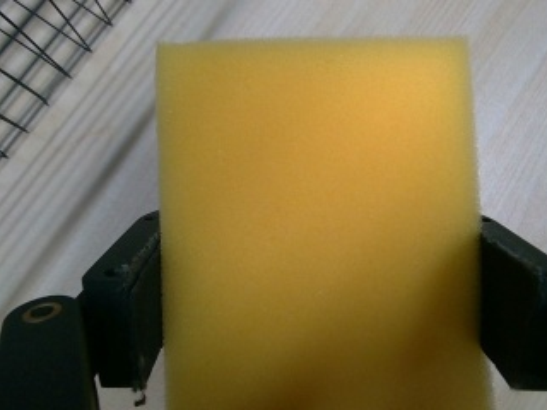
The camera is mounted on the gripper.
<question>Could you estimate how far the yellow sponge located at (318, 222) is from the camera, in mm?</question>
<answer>77 mm</answer>
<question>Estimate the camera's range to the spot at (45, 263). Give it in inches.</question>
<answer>5.7 in</answer>
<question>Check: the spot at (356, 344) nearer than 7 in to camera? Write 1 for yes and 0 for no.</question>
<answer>1</answer>
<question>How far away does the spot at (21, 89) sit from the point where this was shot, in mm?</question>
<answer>149 mm</answer>
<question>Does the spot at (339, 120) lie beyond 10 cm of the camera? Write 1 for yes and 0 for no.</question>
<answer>0</answer>
